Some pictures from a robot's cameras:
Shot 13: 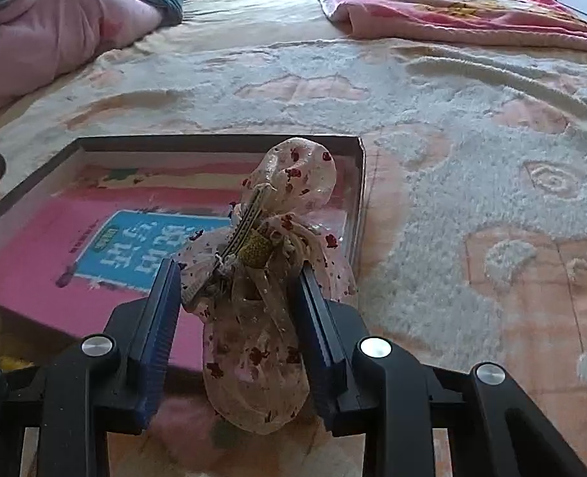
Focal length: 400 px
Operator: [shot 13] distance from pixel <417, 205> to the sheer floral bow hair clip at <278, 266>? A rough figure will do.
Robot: 21 cm
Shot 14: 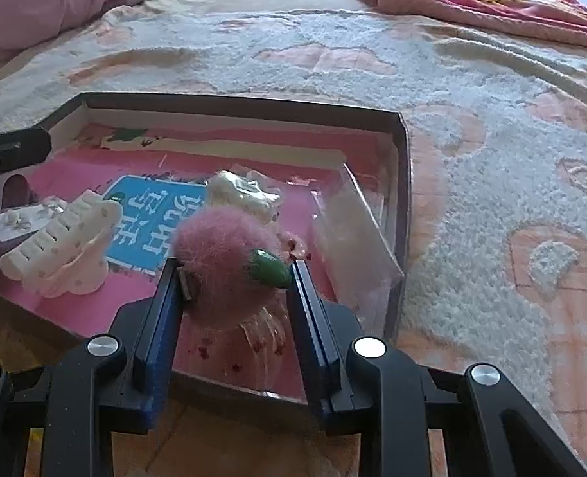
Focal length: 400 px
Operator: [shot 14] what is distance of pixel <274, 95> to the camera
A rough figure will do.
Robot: 39 cm
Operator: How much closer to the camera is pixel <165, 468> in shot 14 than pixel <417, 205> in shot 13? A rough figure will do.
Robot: 17 cm
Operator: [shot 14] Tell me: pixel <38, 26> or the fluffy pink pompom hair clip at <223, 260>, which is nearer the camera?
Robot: The fluffy pink pompom hair clip at <223, 260>
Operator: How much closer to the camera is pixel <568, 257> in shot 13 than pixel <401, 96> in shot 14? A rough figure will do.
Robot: 15 cm
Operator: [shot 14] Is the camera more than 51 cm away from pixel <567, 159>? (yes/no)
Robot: No
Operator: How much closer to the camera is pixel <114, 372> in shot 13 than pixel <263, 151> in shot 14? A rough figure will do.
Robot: 23 cm
